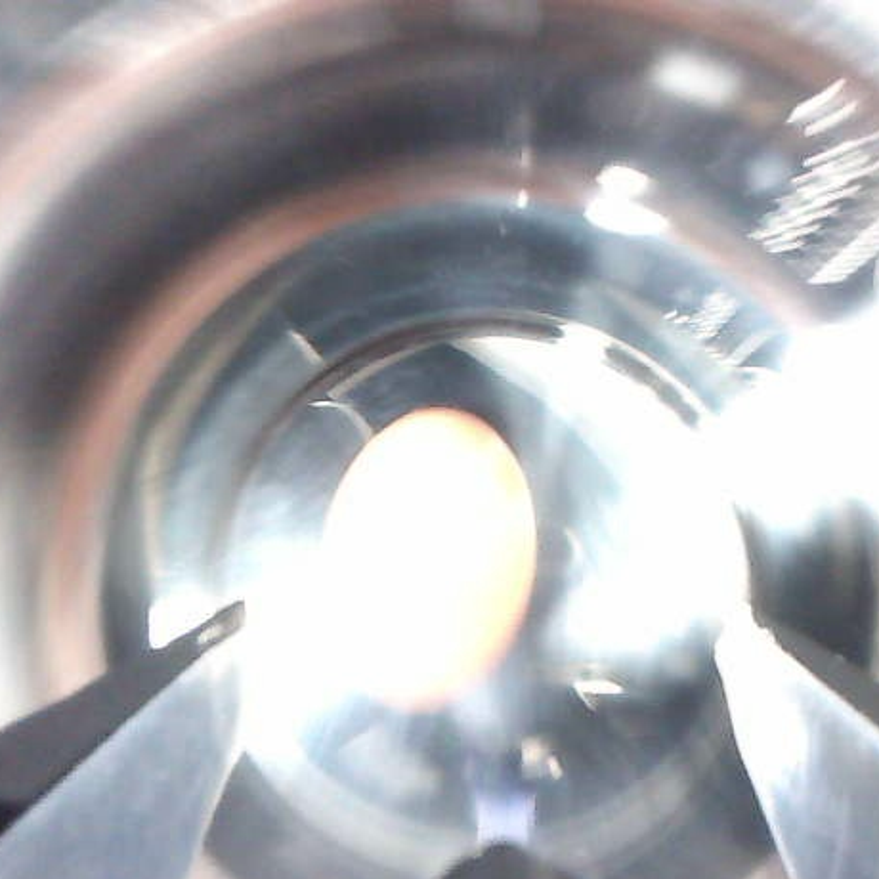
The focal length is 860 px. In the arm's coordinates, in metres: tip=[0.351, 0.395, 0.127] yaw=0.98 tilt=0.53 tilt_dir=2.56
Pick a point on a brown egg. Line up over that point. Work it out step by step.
Brown egg: pixel (430, 516)
Going straight down, the gripper lands at: (489, 617)
Error right in the image ≈ -0.012 m
Error up in the image ≈ 0.018 m
Image right, in the arm's axes = (cos(yaw), sin(yaw)) = (cos(0.98), sin(0.98)) = (0.557, 0.830)
Image up, in the arm's axes = (-sin(yaw), cos(yaw)) = (-0.830, 0.557)
Move = error right × image right + error up × image up = -0.012 × (0.557, 0.830) + 0.018 × (-0.830, 0.557) = (-0.022, 0.000) m
Target = tip + move = (0.351, 0.395) + (-0.022, 0.000) = (0.329, 0.395) m
Distance to move = √((-0.022)² + 0.000²) = 0.022 m
Already lined up (within 0.02 m)? 0.022 ≥ 0.02, so no
